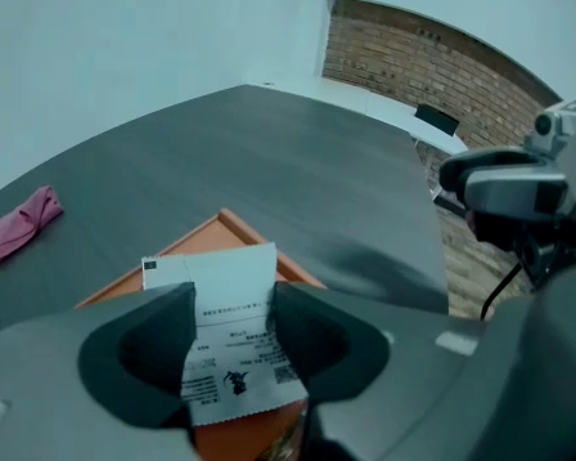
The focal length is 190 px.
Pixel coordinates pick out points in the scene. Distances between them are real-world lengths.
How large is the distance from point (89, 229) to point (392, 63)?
176.1 centimetres

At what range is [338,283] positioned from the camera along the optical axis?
244mm

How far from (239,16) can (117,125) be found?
0.64 meters

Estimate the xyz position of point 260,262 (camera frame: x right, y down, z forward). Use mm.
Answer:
(-15, 18, 113)

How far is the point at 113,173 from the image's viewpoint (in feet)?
0.84

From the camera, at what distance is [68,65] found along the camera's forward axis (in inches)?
5.38

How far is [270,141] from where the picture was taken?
422 millimetres

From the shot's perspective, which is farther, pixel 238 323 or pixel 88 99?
pixel 88 99

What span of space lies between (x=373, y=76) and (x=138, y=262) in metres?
1.69

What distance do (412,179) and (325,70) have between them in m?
1.30

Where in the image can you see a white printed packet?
(237, 340)

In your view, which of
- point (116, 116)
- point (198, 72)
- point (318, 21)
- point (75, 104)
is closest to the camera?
point (75, 104)

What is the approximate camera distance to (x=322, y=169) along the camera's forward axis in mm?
388

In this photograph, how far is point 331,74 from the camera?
3.977ft

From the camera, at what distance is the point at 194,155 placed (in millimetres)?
335

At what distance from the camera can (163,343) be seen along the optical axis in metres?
0.07

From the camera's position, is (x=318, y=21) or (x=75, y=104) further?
(x=318, y=21)

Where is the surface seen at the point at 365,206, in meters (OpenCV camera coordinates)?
(0.136, -0.038, 0.343)
